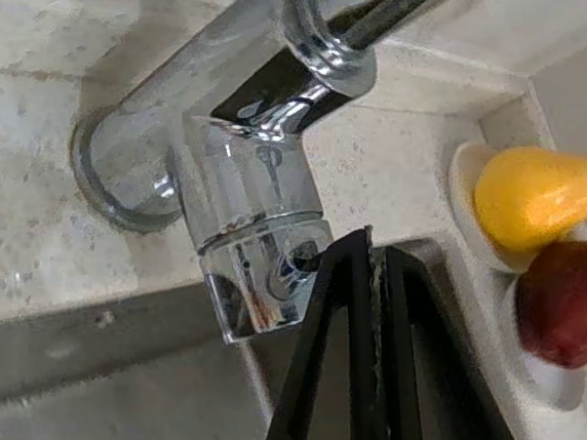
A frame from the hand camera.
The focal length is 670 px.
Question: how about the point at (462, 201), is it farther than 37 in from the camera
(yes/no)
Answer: no

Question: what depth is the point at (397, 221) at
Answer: Estimated at 16.6 in.

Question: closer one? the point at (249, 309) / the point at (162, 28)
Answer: The point at (249, 309) is closer to the camera.

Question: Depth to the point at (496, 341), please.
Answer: Estimated at 17.5 in.

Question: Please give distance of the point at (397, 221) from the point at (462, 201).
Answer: 2.8 in

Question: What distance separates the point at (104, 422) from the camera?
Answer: Somewhere near 17.5 in.

